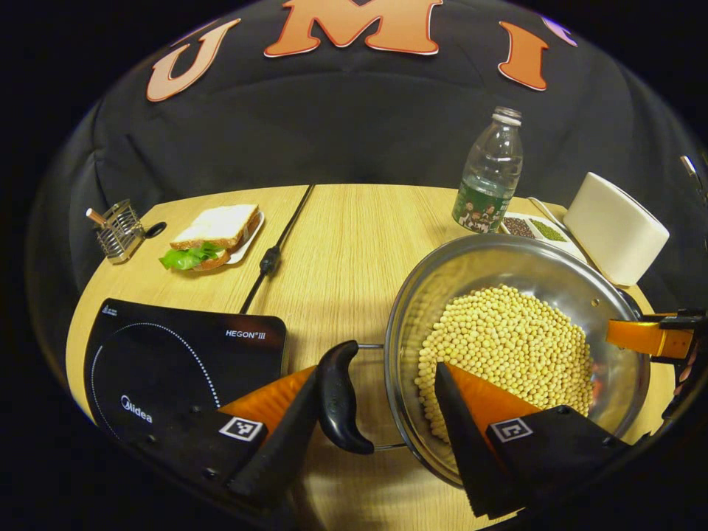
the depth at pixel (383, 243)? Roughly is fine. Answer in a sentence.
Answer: Its depth is about 338 millimeters.
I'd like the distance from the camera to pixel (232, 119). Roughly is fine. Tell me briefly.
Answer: 343 millimeters or so.
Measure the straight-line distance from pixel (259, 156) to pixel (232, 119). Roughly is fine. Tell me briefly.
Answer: 124 millimeters
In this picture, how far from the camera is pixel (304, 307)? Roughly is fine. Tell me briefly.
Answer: About 251 millimeters from the camera.
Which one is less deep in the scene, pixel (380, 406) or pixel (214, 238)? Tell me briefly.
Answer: pixel (380, 406)
